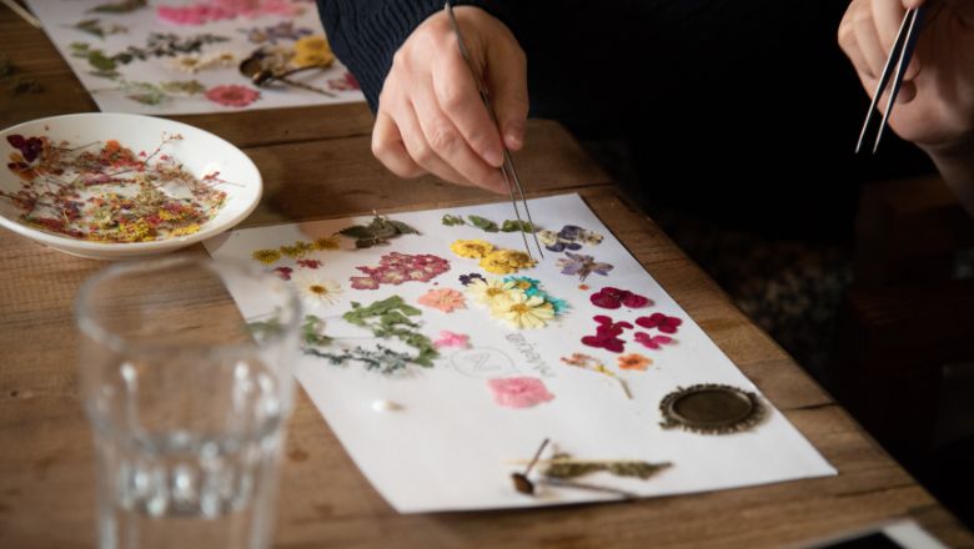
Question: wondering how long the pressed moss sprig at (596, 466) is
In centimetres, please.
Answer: 5.9 cm

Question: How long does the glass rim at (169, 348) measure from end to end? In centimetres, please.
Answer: 8.5 cm

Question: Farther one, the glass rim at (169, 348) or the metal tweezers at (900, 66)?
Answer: The metal tweezers

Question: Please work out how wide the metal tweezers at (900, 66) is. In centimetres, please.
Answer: 1.1 cm

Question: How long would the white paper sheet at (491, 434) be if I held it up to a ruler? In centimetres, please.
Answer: 28.7 cm

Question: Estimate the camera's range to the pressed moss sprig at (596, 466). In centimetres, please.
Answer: 72.0 cm

